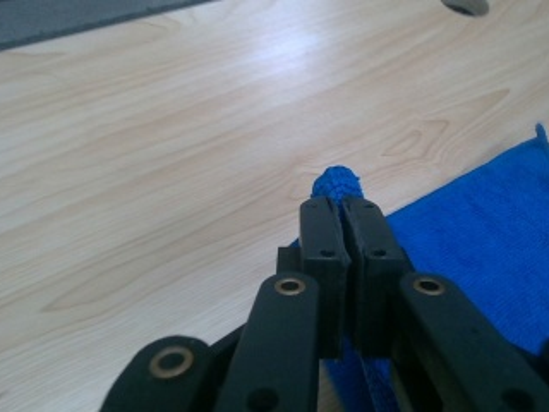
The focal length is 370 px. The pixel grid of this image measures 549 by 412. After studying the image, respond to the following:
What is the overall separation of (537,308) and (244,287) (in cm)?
14.6

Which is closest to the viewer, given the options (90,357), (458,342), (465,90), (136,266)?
(458,342)

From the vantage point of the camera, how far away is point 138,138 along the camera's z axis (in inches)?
8.76

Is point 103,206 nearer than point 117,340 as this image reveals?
No

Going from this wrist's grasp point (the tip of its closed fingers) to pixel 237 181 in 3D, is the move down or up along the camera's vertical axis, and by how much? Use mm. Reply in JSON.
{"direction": "up", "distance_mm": 21}

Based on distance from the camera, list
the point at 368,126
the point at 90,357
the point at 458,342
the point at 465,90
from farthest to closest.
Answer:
the point at 465,90 → the point at 368,126 → the point at 90,357 → the point at 458,342

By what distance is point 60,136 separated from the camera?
0.22 metres

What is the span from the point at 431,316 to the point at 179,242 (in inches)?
5.84

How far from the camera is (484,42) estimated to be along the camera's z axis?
30.4 centimetres

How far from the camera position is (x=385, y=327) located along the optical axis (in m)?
0.08

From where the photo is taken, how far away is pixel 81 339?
163 mm

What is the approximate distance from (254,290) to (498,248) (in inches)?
5.22

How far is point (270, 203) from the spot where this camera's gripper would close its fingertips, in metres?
0.10

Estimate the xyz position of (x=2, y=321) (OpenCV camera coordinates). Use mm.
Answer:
(-116, 49, 165)

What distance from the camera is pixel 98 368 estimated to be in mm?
158

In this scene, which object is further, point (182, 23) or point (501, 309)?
point (182, 23)

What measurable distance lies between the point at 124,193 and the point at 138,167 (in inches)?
0.70

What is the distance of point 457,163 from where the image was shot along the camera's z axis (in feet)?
0.76

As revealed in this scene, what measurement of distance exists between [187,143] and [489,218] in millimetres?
180

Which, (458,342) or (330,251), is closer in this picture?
(458,342)

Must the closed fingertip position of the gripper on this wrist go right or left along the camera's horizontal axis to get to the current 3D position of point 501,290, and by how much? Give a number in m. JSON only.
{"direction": "right", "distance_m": 0.098}

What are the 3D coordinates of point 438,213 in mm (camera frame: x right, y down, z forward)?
(93, 4, 205)

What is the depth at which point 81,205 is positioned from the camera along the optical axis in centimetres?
19.7

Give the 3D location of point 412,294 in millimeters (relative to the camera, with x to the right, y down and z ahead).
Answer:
(26, 16, 67)

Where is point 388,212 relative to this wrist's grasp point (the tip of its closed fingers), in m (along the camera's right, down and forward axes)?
(0.048, -0.004, 0.095)

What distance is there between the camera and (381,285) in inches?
3.00

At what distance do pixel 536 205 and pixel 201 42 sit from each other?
249 mm
